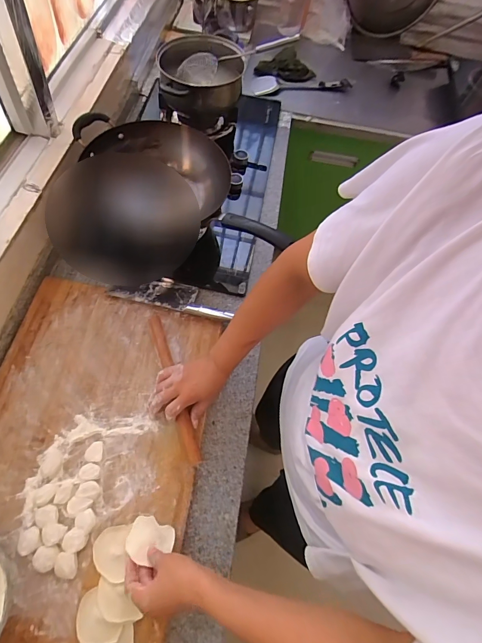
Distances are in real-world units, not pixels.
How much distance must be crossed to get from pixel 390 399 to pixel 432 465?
5.4cm

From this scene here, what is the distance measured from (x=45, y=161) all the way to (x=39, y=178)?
54 mm

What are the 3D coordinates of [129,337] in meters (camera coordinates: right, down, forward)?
(-0.222, 0.032, 0.661)

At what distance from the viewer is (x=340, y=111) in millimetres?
1134

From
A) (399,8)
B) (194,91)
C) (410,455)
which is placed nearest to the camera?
(410,455)

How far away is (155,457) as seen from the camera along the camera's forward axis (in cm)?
58.4

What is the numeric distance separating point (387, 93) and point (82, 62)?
37.85 inches

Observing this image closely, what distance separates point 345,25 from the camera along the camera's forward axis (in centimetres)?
120.7

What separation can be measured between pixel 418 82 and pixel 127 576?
5.095ft

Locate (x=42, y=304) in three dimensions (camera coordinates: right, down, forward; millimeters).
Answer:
(-405, -35, 661)

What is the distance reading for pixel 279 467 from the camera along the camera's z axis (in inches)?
53.01

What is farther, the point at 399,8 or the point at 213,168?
the point at 399,8

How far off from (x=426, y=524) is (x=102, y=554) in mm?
463

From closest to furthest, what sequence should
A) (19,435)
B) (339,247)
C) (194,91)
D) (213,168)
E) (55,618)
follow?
(339,247) → (55,618) → (19,435) → (213,168) → (194,91)

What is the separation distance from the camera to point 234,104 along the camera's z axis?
0.89 m

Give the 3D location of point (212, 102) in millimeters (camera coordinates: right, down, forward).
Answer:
(-75, -547, 837)

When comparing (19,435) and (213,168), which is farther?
(213,168)

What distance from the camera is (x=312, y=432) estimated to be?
0.41 metres

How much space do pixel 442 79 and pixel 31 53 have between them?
1289 mm

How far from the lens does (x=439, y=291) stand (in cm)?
26.5

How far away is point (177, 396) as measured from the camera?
0.58 m

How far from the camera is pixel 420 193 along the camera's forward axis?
0.27 metres

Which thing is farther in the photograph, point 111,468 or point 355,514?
point 111,468
